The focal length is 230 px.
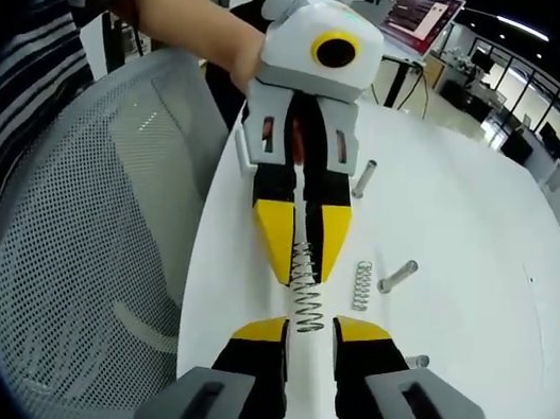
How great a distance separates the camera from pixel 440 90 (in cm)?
336.7

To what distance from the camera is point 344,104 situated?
0.149 m

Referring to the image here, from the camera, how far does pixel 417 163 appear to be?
36.0 cm

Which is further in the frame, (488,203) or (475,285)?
(488,203)

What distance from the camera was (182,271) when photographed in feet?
0.778

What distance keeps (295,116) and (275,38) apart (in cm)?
7.0

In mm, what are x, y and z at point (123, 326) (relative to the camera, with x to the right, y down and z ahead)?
(-149, 103, 150)

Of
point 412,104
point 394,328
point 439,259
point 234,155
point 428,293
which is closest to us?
point 394,328

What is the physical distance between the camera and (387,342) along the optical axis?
0.229 feet

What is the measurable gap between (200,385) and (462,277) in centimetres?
32.1

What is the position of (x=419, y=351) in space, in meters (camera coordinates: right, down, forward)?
(0.140, 0.146, 0.164)

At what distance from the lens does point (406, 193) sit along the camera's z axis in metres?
0.305

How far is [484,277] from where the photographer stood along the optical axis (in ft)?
0.717

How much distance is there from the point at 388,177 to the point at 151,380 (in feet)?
1.344

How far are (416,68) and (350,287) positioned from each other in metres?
0.561

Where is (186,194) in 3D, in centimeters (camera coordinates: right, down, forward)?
(-11.7, -2.0, 26.4)

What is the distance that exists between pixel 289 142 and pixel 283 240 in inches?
2.49

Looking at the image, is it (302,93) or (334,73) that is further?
(302,93)

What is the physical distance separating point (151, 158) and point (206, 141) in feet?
0.355

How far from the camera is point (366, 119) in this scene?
1.439 feet

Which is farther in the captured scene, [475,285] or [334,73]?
[475,285]

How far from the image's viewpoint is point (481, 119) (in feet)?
9.827

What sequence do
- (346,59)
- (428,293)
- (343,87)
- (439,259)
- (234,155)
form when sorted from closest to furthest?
(346,59), (343,87), (428,293), (439,259), (234,155)
